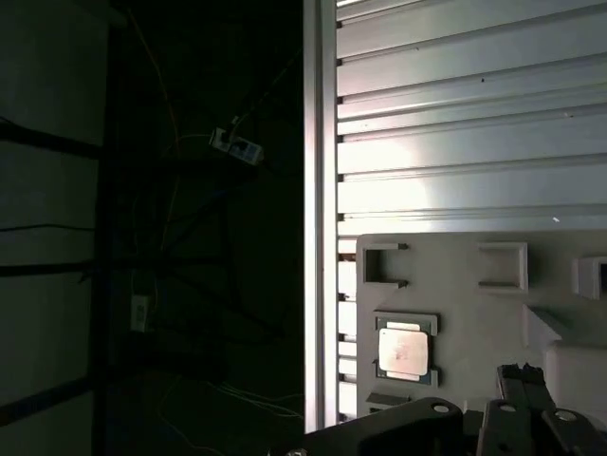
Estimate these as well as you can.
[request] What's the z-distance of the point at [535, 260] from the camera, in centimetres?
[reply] approx. 28.9 centimetres
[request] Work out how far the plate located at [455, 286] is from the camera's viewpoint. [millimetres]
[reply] approx. 310 millimetres
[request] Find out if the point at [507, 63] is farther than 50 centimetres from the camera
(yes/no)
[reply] no
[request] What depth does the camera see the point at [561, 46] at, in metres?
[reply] approx. 0.286 metres
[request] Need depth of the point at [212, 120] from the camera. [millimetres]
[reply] approx. 1402 millimetres
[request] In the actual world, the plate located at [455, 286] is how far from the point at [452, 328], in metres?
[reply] approx. 0.035 metres
